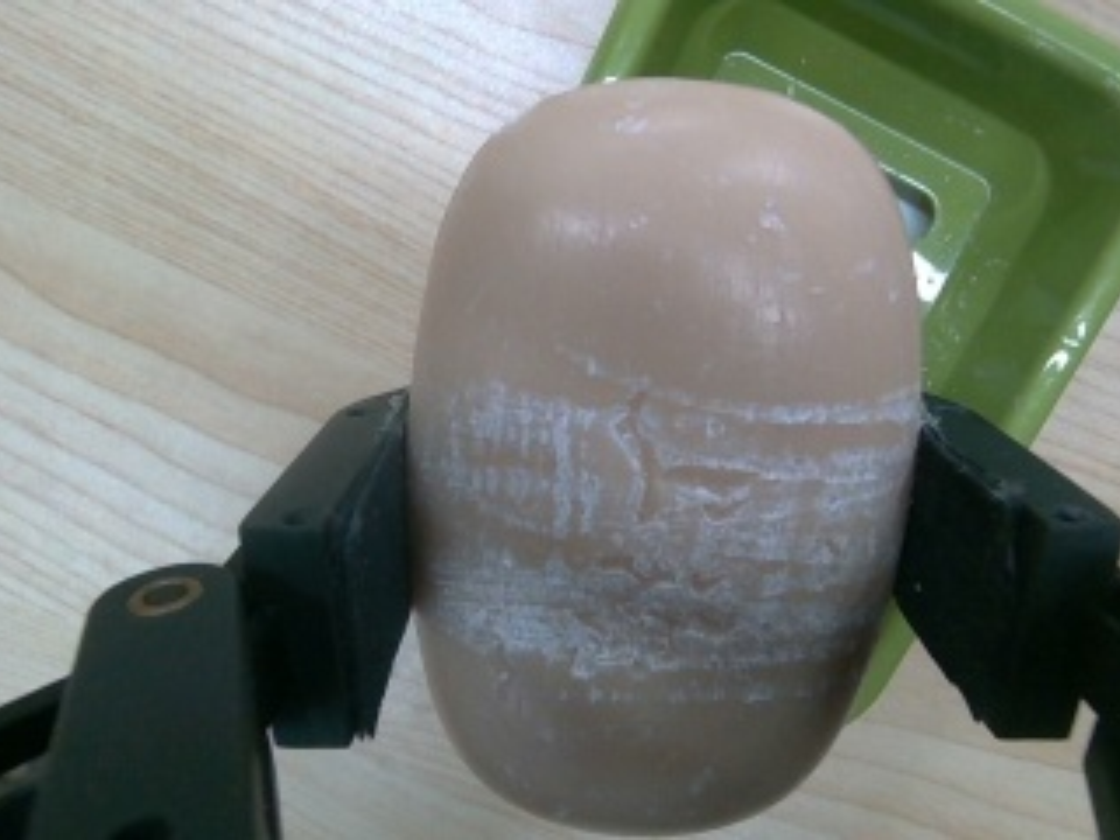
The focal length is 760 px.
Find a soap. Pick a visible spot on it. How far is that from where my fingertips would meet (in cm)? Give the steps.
Where the fingertips would meet: at (664, 463), depth ≈ 11.2 cm
Soap: at (663, 393), depth ≈ 6.9 cm
Ahead = object depth - fingertip depth = 6.9 - 11.2 = -4.3 cm
Right of the fingertips ≈ -0.3 cm
Down from the fingertips ≈ -0.9 cm
Straight-line distance = √(ahead² + right² + down²) = √((-4.3)² + (-0.3)² + (-0.9)²) = 4.4 cm
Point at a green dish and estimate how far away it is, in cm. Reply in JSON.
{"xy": [1009, 117], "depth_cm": 13.5}
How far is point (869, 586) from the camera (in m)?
0.08
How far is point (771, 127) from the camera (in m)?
0.07
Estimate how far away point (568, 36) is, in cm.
14.8
